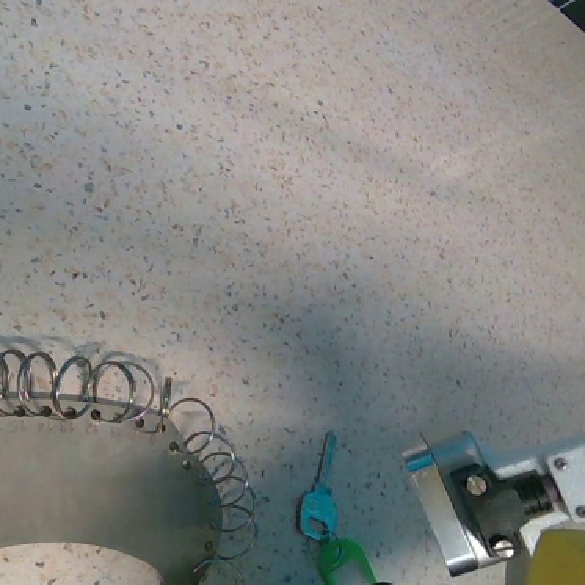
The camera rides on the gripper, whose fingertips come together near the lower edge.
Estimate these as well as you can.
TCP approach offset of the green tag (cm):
13.9
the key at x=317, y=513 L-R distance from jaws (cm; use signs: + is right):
+4.3
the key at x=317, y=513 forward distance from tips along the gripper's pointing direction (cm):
15.3
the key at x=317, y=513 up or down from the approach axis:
down
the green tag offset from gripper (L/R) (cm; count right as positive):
+5.7
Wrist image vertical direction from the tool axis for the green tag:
down
